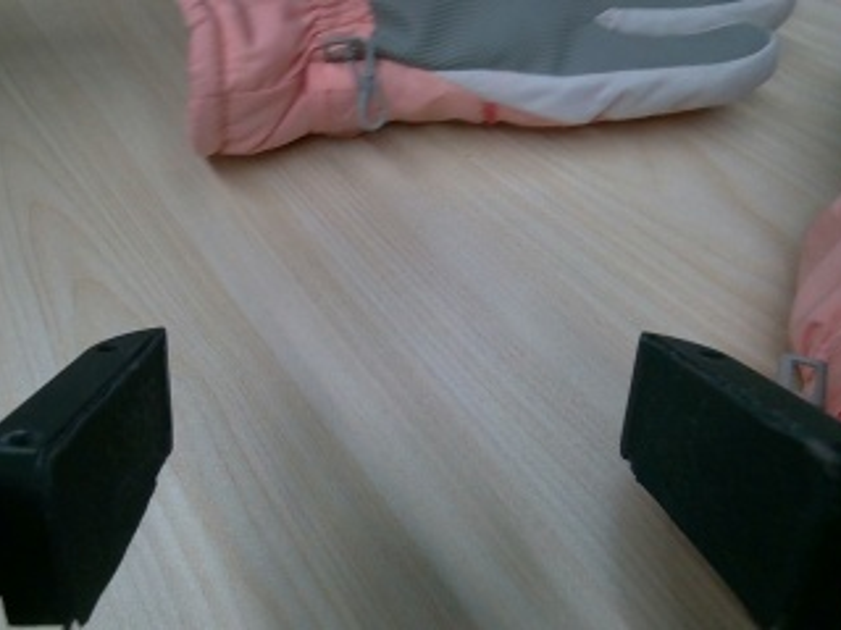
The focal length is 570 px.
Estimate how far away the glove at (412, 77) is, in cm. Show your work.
Real size ~ 18.2 cm
Endpoints: (190, 77), (766, 77)
Size in pixels = 766 - 190 = 576 px
Distance from the camera = focal length * real size / size in pixels = 570 * 18.2 / 576 = 18.0 cm
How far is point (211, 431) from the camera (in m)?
0.15
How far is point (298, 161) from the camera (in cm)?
20.1
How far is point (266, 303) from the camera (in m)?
0.17
